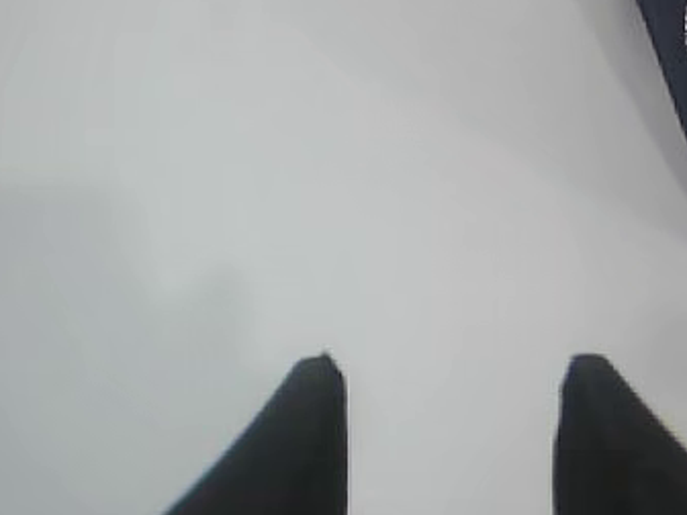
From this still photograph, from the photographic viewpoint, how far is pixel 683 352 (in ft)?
1.33

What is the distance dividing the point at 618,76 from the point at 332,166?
14.7cm

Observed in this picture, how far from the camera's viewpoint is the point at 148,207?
1.524 ft

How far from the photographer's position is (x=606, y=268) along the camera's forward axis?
427 millimetres

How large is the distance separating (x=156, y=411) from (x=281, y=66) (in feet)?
0.59

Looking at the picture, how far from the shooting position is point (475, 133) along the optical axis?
18.40 inches

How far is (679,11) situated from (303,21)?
18.9cm

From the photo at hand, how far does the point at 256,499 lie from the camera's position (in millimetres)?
88

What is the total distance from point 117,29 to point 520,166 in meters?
0.22

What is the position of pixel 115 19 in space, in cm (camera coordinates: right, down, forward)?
(-11.7, -12.3, 52.3)

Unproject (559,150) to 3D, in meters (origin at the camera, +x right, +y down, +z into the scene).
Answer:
(0.100, -0.050, 0.459)

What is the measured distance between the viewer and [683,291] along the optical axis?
418mm

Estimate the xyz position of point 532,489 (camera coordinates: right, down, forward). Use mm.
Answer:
(72, 87, 386)

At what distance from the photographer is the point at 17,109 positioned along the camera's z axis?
499 millimetres

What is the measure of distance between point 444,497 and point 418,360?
2.20 inches

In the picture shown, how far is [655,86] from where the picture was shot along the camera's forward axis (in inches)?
18.53

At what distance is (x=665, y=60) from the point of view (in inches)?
18.19

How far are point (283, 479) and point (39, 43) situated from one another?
18.54 inches
